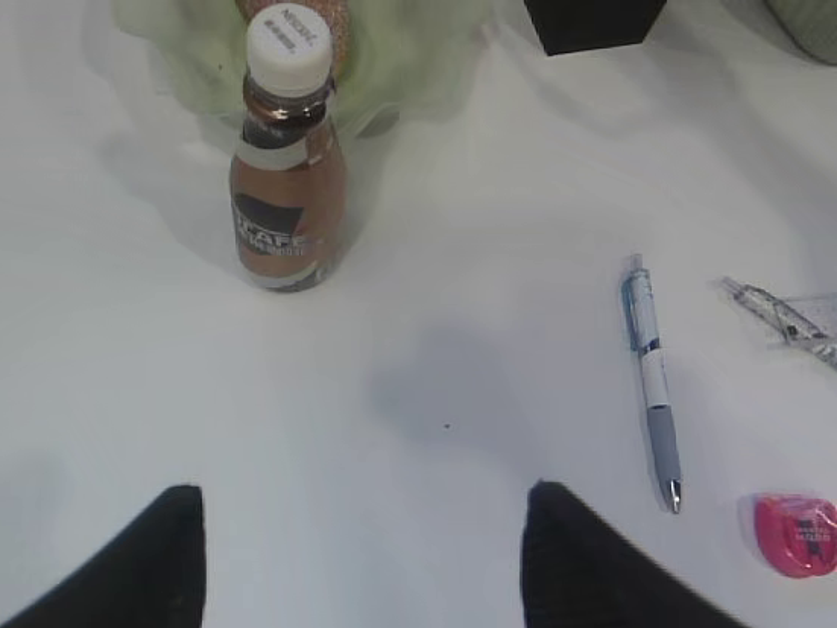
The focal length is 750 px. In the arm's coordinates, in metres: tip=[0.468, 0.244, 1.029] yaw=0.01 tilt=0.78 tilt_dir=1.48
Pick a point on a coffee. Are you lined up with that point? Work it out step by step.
Coffee: at (286, 169)
Where the gripper would land if it went straight down: (303, 618)
Gap right in the picture ≈ -0.018 m
Gap up in the picture ≈ 0.175 m
Picture right, in the arm's axes = (cos(yaw), sin(yaw)) = (cos(0.01), sin(0.01)) = (1.000, 0.010)
Picture up, in the arm's axes = (-sin(yaw), cos(yaw)) = (-0.010, 1.000)
Move = gap right * picture right + gap up * picture up = -0.018 * (1.000, 0.010) + 0.175 * (-0.010, 1.000) = (-0.020, 0.175) m
Goal = tip + move = (0.468, 0.244) + (-0.020, 0.175) = (0.448, 0.419) m
Distance to move = sqrt((-0.020)^2 + 0.175^2) = 0.176 m
Lined up (within 0.02 m)? 0.176 >= 0.02, so no
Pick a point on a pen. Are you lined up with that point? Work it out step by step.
Pen: at (652, 380)
Where the gripper would land if it went straight down: (303, 618)
Gap right in the picture ≈ 0.184 m
Gap up in the picture ≈ 0.124 m
Picture right, in the arm's axes = (cos(yaw), sin(yaw)) = (cos(0.01), sin(0.01)) = (1.000, 0.010)
Picture up, in the arm's axes = (-sin(yaw), cos(yaw)) = (-0.010, 1.000)
Move = gap right * picture right + gap up * picture up = 0.184 * (1.000, 0.010) + 0.124 * (-0.010, 1.000) = (0.183, 0.126) m
Goal = tip + move = (0.468, 0.244) + (0.183, 0.126) = (0.651, 0.370) m
Distance to move = sqrt(0.183^2 + 0.126^2) = 0.222 m
Lined up (within 0.02 m)? 0.222 >= 0.02, so no
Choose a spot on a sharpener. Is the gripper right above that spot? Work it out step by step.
Sharpener: at (795, 532)
Where the gripper would land if it went straight down: (303, 618)
Gap right in the picture ≈ 0.239 m
Gap up in the picture ≈ 0.044 m
Picture right, in the arm's axes = (cos(yaw), sin(yaw)) = (cos(0.01), sin(0.01)) = (1.000, 0.010)
Picture up, in the arm's axes = (-sin(yaw), cos(yaw)) = (-0.010, 1.000)
Move = gap right * picture right + gap up * picture up = 0.239 * (1.000, 0.010) + 0.044 * (-0.010, 1.000) = (0.239, 0.046) m
Goal = tip + move = (0.468, 0.244) + (0.239, 0.046) = (0.707, 0.290) m
Distance to move = sqrt(0.239^2 + 0.046^2) = 0.243 m
Lined up (within 0.02 m)? 0.243 >= 0.02, so no
